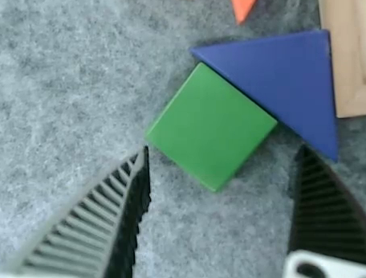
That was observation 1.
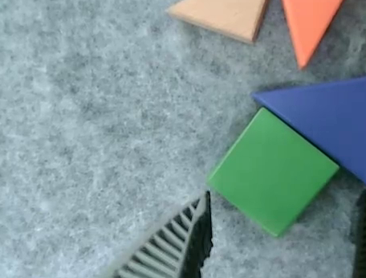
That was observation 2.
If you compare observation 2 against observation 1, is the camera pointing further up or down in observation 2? Up
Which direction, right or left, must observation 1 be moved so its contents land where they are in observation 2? Right
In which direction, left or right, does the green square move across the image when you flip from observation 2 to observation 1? Left
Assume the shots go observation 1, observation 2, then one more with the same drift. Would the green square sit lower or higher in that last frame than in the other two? Lower
